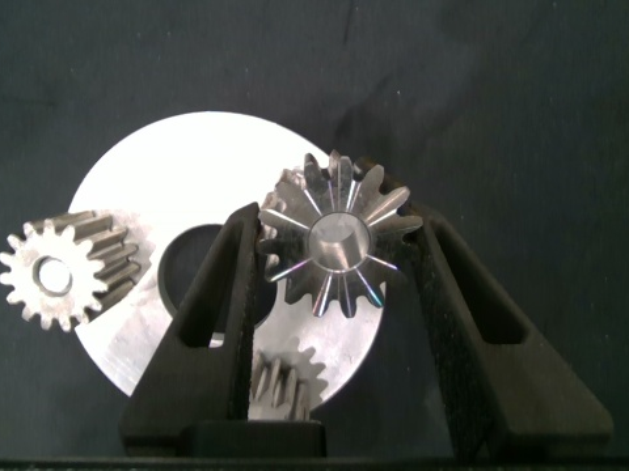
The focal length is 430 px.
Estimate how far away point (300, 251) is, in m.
0.107
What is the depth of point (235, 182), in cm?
16.7
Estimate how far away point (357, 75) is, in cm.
16.3
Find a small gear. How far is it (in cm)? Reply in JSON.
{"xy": [70, 263], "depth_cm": 15.1}
